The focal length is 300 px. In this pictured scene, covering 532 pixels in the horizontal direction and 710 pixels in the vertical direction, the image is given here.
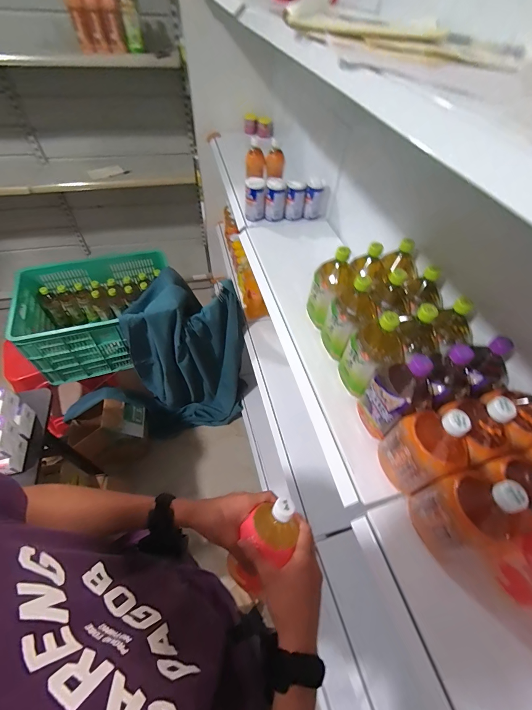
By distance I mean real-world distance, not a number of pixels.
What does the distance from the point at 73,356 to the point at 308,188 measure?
1067 mm

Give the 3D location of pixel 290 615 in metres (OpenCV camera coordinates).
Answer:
(0.032, 0.338, 0.394)

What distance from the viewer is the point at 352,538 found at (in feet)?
3.310

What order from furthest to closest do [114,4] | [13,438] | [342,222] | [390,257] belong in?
[114,4] > [342,222] > [13,438] > [390,257]

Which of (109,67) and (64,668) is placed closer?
(64,668)

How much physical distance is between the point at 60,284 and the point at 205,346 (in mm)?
684

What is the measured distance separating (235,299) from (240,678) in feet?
3.487

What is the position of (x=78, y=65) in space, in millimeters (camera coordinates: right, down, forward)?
(-796, -1228, 1290)

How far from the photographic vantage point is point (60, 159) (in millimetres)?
1834

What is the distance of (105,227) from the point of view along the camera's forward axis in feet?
7.249

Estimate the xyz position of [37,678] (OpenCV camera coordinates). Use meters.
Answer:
(-0.150, 0.213, 0.200)

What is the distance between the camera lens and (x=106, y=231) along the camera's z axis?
2.229m

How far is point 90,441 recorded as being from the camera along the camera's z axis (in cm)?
125.4

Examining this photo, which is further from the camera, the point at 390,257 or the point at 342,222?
the point at 342,222

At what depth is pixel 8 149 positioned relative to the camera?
1.731 m

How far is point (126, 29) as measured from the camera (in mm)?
1216

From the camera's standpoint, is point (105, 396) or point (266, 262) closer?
point (266, 262)

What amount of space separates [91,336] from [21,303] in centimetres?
30.9

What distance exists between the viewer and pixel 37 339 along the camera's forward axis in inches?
42.19

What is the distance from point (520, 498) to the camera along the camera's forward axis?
0.354m

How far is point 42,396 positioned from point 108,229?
1.717 m

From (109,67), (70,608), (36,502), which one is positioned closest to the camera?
(70,608)

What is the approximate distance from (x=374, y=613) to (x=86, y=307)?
155.6 centimetres
